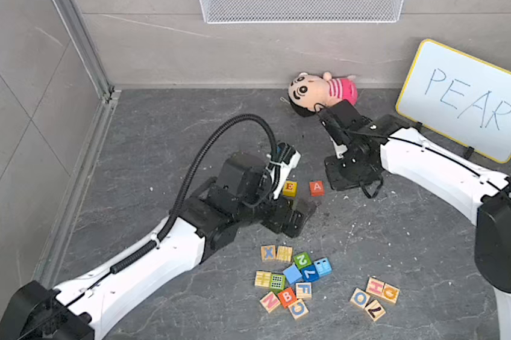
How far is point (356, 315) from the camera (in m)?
0.85
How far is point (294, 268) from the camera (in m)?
0.89
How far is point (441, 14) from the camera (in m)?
1.08
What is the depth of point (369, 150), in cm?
68.3
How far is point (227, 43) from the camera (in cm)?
116.7
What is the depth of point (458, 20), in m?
1.11
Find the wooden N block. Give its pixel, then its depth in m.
(271, 301), 0.849 m
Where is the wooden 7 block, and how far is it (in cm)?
(375, 310), 83.7 cm
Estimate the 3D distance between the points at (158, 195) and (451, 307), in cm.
67.2
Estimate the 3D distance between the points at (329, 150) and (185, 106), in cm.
40.9
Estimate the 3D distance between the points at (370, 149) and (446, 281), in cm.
40.0
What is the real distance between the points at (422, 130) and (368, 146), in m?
0.51
